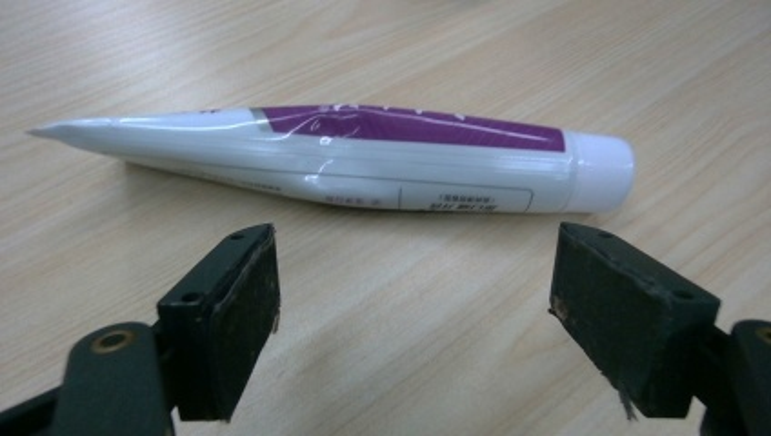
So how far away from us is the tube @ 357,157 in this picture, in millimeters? approximately 136 millimeters
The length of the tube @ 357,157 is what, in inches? approximately 8.1 inches
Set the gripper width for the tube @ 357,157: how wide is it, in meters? approximately 0.034 meters
